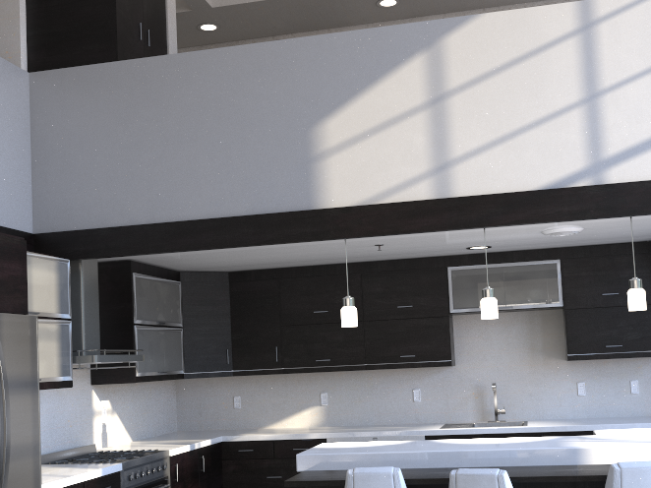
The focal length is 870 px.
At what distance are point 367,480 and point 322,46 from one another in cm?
279

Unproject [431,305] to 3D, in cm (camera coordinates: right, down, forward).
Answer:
(87, 51, 718)

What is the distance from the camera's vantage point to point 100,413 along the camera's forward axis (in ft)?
21.5

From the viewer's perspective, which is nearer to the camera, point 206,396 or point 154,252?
point 154,252

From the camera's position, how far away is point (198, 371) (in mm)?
7339

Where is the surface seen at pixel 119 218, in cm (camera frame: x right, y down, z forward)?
(-134, -16, 573)

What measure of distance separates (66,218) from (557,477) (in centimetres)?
357

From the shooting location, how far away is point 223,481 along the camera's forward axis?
7.06 m

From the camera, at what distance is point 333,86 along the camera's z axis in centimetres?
550

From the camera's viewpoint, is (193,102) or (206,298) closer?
(193,102)

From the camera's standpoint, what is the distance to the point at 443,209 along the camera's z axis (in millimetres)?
5214

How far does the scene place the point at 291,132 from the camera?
5.52 metres

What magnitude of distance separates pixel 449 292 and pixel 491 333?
57 cm

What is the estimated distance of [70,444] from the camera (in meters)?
6.09

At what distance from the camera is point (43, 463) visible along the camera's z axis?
18.2ft

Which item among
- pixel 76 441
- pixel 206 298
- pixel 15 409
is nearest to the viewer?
pixel 15 409

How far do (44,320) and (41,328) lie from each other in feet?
0.19

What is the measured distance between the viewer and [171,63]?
5.77 meters

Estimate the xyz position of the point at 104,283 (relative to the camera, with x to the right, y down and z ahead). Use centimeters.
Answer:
(-164, 30, 652)

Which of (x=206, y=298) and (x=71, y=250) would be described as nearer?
(x=71, y=250)

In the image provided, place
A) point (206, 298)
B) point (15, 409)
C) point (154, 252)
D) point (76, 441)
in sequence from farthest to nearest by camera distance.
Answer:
point (206, 298), point (76, 441), point (154, 252), point (15, 409)

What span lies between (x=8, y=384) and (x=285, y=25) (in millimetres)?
5018

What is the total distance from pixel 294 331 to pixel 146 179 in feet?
7.37
